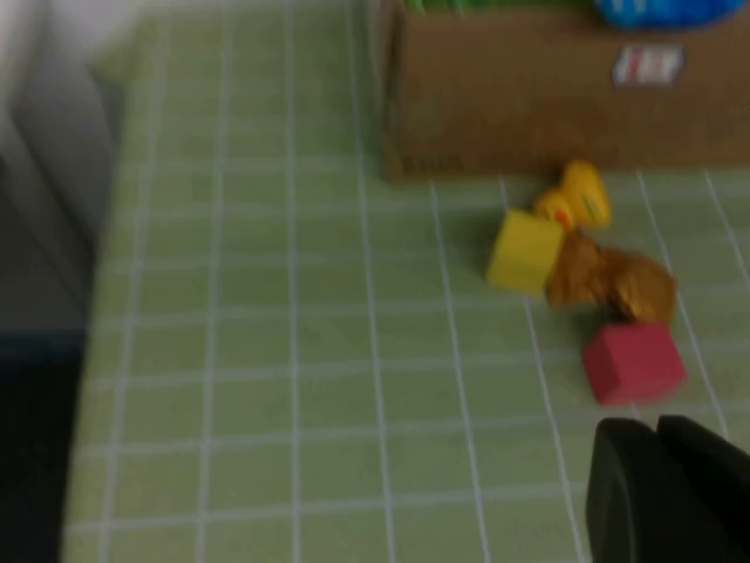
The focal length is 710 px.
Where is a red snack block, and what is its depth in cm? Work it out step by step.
Position in the image: (631, 360)
Edges: (586, 369), (679, 356)
Apparent size = √((679 - 586)² + (369 - 356)²) = 94 px
True size ≈ 5.1 cm
Depth = focal length · true size / apparent size = 710 · 5.1 / 94 = 38.5 cm
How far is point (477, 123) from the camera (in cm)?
44.2
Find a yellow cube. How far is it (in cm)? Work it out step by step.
Position in the image: (527, 245)
Edges: (513, 289), (537, 217)
Apparent size = √((537 - 513)² + (289 - 217)²) = 76 px
True size ≈ 4.8 cm
Depth = focal length · true size / apparent size = 710 · 4.8 / 76 = 44.8 cm
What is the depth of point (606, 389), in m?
0.40
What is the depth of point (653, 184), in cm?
50.9
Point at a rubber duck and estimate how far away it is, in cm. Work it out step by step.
Position in the image: (577, 202)
Edges: (571, 162), (571, 229)
Apparent size = 229 - 162 = 67 px
True size ≈ 4.4 cm
Depth = focal length · true size / apparent size = 710 · 4.4 / 67 = 46.6 cm
